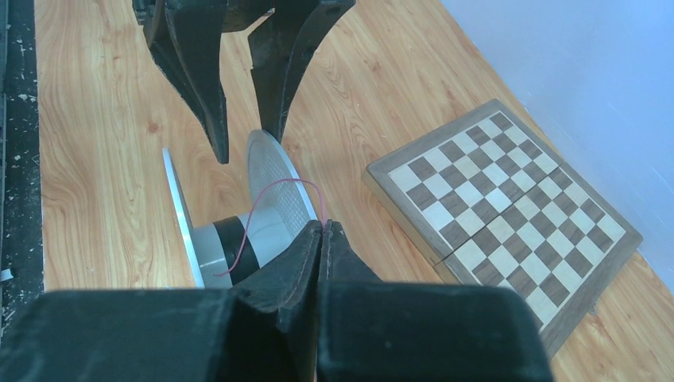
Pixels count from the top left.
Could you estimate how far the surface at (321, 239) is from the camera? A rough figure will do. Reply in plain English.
The depth of the surface at (321, 239) is 12 cm.
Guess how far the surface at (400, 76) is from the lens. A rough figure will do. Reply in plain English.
In camera coordinates, the surface at (400, 76) has a depth of 57 cm.
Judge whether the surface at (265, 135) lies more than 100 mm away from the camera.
Yes
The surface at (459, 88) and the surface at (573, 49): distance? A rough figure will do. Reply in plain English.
The real-world distance between the surface at (459, 88) and the surface at (573, 49) is approximately 17 cm.
